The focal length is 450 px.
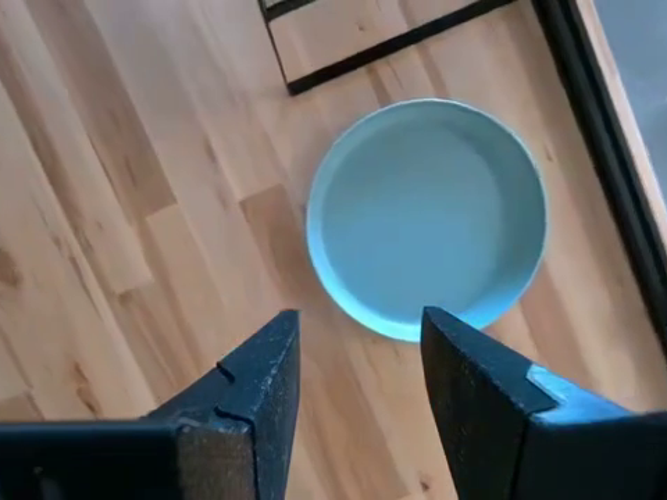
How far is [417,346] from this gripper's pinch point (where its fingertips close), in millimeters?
284

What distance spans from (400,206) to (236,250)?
138 mm

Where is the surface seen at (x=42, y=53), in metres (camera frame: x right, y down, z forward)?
(-0.229, -0.154, 0.346)

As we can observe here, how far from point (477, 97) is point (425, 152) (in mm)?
59

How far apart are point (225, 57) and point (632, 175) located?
33.4 centimetres

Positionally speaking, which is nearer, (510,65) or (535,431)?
(535,431)

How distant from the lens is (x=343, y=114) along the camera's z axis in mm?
361

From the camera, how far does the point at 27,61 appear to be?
13.61 inches

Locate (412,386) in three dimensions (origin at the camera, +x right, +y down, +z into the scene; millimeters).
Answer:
(66, 115, 383)

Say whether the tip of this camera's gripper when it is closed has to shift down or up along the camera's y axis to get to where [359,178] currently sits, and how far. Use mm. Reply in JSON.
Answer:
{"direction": "up", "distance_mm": 76}

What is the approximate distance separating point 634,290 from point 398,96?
25.5 centimetres

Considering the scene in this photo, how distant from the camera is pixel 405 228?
0.370 m

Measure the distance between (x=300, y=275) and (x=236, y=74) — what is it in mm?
168

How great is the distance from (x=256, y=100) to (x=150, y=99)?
84 mm

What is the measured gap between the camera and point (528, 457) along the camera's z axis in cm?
6.3

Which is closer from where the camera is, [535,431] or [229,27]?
[535,431]

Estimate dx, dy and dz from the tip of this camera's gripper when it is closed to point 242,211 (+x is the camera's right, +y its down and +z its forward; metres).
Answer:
(-0.081, -0.050, 0.254)

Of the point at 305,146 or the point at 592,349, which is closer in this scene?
the point at 305,146

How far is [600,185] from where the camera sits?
0.374 meters

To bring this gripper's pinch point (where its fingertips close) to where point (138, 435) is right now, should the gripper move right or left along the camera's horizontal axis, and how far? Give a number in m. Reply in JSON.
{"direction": "left", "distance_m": 0.023}

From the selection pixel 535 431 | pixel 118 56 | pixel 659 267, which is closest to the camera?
pixel 535 431

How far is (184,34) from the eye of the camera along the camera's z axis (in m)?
0.350

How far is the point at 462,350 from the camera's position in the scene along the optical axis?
0.082 m

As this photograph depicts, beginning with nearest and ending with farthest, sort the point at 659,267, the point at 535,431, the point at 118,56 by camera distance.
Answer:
1. the point at 535,431
2. the point at 118,56
3. the point at 659,267

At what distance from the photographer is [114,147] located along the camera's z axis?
0.355 meters

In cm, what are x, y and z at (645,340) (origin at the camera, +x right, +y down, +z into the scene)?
(26.4, 7.7, 38.7)

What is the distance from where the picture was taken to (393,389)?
1.253ft
